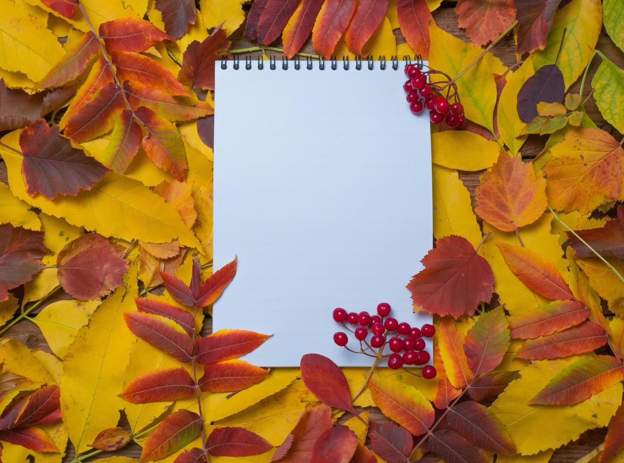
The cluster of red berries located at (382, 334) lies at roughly 18.4 in from the camera.
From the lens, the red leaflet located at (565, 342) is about 18.1 in away.
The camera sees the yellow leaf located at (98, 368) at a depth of 18.0 in.
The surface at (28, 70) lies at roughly 18.5 in from the camera.
